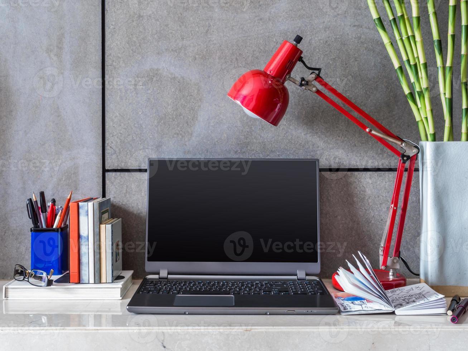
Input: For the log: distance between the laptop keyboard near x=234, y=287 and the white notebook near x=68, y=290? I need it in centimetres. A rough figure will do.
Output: around 33 cm
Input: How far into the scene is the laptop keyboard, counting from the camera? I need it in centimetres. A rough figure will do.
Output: around 113 cm
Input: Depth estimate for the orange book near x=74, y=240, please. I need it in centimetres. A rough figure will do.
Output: around 113 cm
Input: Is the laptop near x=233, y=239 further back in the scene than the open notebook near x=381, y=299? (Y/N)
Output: Y
